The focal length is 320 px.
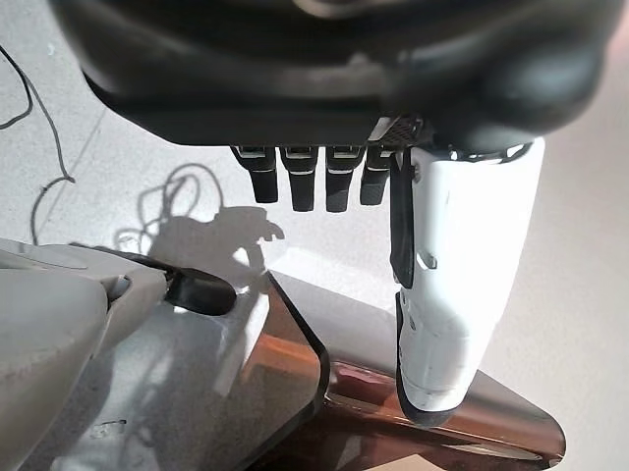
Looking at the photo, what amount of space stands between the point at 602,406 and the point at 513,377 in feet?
1.045

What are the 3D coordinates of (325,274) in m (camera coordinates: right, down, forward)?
(0.001, 0.081, 0.614)

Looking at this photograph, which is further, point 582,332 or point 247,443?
point 582,332

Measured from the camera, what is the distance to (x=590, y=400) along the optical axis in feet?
2.666

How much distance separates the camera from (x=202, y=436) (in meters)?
0.501

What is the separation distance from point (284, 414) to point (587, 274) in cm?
86.4

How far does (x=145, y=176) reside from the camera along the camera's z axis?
523 mm

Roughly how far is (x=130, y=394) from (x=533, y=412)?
52.0 centimetres

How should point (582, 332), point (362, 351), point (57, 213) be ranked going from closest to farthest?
1. point (362, 351)
2. point (57, 213)
3. point (582, 332)

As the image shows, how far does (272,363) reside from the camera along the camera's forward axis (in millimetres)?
551

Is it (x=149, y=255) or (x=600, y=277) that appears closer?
(x=149, y=255)

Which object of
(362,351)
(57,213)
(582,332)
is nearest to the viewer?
(362,351)

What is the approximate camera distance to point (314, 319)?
1.019 ft

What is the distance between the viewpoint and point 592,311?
2.802 ft

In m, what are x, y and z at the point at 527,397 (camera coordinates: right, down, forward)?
(0.468, 0.385, 0.745)

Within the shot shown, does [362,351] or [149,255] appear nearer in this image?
[362,351]

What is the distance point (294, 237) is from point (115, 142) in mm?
332

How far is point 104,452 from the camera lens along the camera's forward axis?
455mm

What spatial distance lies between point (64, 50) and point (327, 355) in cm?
63.1

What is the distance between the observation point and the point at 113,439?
461 millimetres

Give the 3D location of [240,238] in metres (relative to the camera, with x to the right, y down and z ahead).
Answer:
(-0.151, 0.012, 0.566)

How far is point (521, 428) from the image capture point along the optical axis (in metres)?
0.269

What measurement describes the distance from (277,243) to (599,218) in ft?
3.047
